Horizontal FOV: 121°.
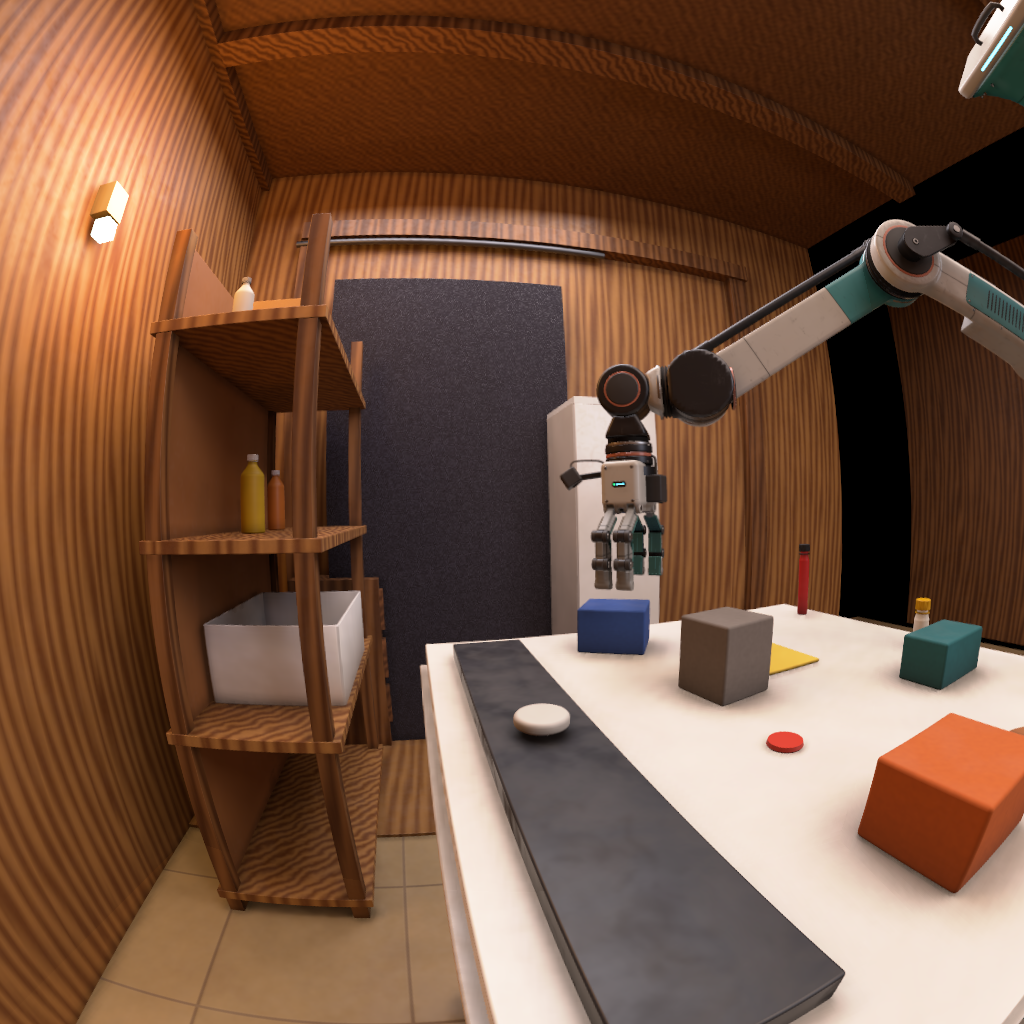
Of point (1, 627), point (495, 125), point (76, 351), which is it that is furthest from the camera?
point (495, 125)

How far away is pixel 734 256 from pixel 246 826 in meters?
3.733

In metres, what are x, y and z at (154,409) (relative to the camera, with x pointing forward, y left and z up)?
(0.845, 0.787, 0.226)

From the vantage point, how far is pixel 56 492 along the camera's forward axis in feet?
2.557

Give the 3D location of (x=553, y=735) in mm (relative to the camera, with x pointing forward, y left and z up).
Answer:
(343, -32, -171)

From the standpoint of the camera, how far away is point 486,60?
1387 mm

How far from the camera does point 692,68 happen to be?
133.8cm

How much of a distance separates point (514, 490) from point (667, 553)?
91.3 cm

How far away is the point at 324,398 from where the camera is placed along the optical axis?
1.636 meters

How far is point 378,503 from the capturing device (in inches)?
80.13

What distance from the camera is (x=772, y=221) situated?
2479 mm

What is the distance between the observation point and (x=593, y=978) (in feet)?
0.385

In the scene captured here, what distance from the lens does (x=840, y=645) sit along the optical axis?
20.70 inches

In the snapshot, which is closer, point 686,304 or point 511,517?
point 511,517

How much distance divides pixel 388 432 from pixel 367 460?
0.153 metres

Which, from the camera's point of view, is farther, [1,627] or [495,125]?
[495,125]

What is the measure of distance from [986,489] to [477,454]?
3.785 metres

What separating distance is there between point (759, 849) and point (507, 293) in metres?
2.316

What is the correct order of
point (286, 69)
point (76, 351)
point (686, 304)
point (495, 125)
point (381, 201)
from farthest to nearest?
1. point (686, 304)
2. point (381, 201)
3. point (495, 125)
4. point (286, 69)
5. point (76, 351)

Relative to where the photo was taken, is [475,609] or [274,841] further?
[475,609]

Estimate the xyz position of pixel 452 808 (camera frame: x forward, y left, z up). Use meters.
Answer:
(0.270, 0.038, -0.191)

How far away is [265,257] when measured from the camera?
201.7 centimetres

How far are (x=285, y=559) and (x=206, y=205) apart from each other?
5.282 feet
